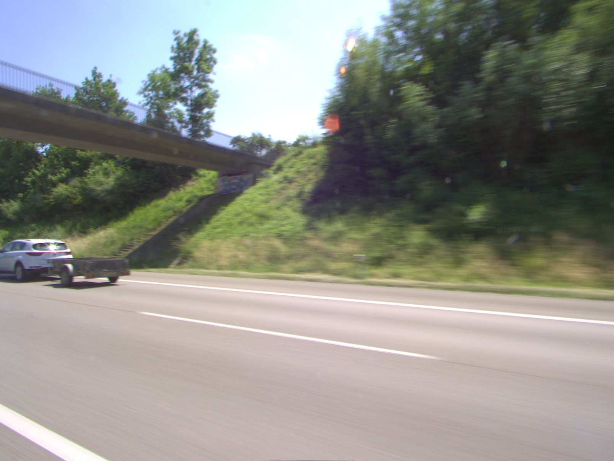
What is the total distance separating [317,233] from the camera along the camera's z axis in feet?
66.2

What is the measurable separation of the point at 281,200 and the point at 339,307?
1784cm

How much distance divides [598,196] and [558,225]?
6.29 ft

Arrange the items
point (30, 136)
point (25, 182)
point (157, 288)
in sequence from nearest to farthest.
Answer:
point (157, 288), point (30, 136), point (25, 182)

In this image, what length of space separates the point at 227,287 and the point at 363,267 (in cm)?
620

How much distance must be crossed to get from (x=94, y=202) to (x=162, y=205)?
944cm

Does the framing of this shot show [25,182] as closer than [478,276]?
No

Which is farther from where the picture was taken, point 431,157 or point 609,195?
point 431,157

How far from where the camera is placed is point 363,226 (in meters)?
19.1

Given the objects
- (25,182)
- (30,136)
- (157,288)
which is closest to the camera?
(157,288)

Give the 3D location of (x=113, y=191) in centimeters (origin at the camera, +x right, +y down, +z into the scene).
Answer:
(-1859, -355, 3619)

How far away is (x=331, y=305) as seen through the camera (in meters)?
9.08

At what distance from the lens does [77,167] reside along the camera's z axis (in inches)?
1661

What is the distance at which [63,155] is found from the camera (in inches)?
2003

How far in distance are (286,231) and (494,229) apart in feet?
35.5

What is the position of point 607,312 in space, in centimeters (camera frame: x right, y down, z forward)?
(654, 172, 818)

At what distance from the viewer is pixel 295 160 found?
33356 millimetres

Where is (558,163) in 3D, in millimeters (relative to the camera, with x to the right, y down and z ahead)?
(11356, -2888, 17062)

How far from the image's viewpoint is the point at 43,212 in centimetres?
4366

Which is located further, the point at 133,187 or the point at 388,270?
the point at 133,187

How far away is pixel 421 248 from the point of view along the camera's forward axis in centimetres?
1615

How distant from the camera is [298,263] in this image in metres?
18.3

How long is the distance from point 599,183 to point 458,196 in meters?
5.75
